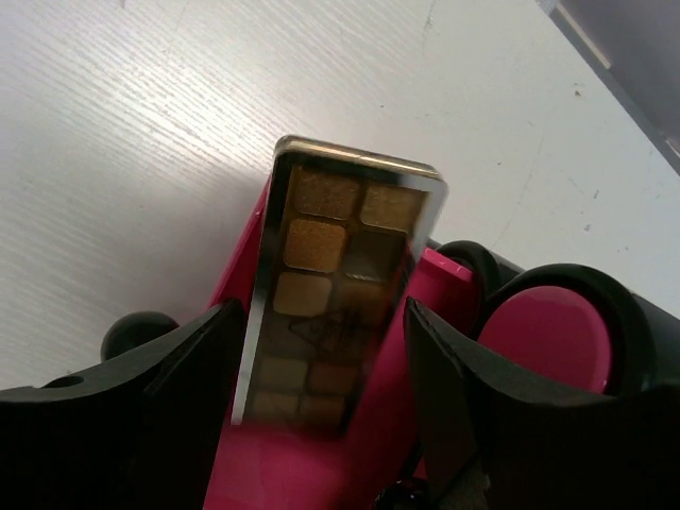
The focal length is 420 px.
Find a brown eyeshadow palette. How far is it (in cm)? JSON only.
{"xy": [351, 213], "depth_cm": 13.0}
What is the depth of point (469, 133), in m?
0.283
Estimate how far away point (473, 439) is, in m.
0.076
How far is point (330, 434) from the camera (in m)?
0.183
